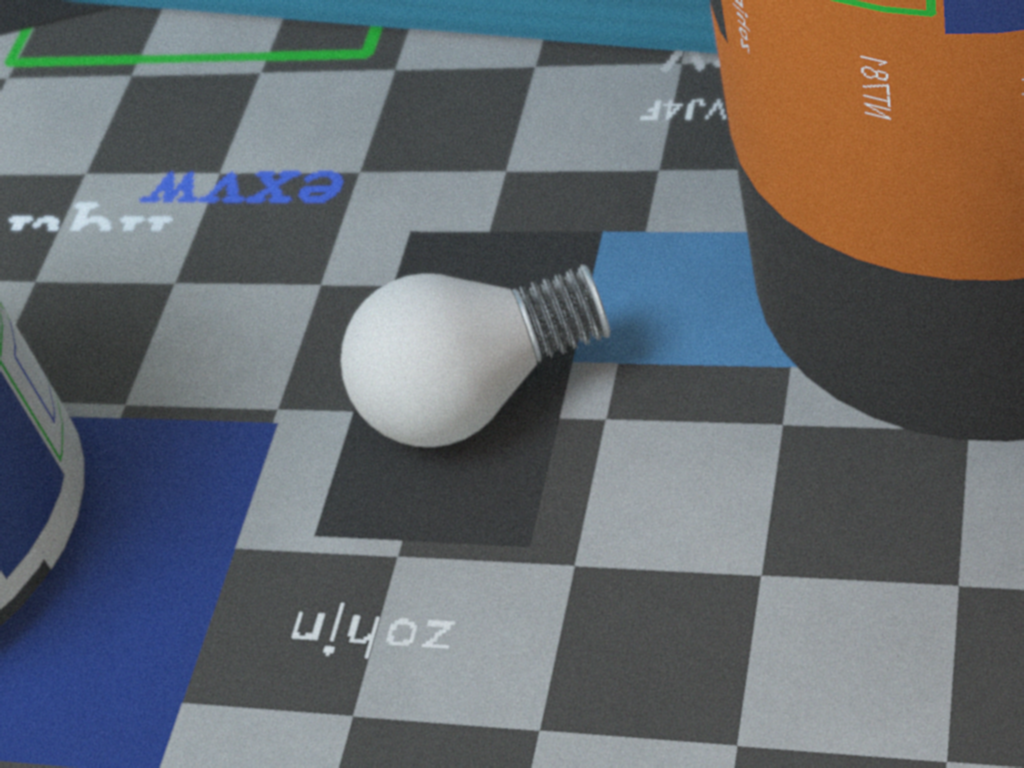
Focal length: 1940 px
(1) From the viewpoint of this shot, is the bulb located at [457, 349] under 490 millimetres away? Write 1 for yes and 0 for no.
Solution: 1
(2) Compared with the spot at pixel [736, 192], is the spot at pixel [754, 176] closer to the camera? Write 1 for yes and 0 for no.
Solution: 1
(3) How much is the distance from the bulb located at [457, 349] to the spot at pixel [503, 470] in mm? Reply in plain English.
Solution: Close to 27 millimetres.
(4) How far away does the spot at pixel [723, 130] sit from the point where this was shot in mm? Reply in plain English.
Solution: About 387 millimetres.
